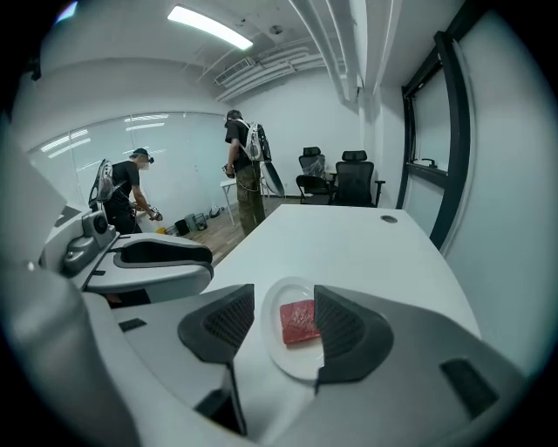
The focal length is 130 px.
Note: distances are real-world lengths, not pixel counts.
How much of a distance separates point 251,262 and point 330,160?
8.660ft

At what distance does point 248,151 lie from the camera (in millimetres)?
1174

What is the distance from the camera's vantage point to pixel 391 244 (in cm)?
31.1

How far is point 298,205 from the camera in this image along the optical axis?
2.152 ft

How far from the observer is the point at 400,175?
3.826 ft

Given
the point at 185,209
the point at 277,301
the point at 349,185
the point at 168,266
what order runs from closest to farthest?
the point at 168,266, the point at 277,301, the point at 349,185, the point at 185,209

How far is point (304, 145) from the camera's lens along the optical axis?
244.8 centimetres

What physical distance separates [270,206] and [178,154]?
88.53 inches

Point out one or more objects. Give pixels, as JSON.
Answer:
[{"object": "meat", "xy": [300, 321]}]

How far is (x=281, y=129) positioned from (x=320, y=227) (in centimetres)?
288.5

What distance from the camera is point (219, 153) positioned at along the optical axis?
113.59 inches

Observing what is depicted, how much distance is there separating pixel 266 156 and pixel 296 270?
4.325ft

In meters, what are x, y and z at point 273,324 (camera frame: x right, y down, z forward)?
(-0.015, 0.162, 0.183)

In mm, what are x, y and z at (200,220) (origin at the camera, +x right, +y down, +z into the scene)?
(-1634, -63, 2379)

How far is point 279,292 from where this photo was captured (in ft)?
0.760

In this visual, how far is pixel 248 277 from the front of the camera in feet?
0.952

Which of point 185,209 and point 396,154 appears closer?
point 396,154

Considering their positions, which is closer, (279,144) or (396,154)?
(396,154)
